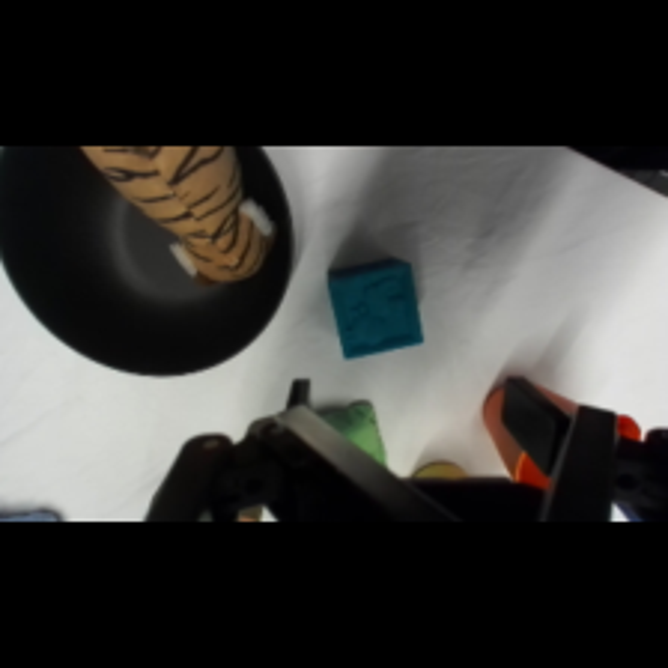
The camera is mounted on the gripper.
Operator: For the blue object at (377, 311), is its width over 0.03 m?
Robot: Yep.
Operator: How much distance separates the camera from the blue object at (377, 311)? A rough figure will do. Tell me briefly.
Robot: Roughly 0.24 m from the viewpoint.
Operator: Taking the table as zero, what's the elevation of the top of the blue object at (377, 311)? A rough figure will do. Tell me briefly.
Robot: It reaches 0.05 m.
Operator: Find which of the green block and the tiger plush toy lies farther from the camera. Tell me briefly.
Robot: the green block
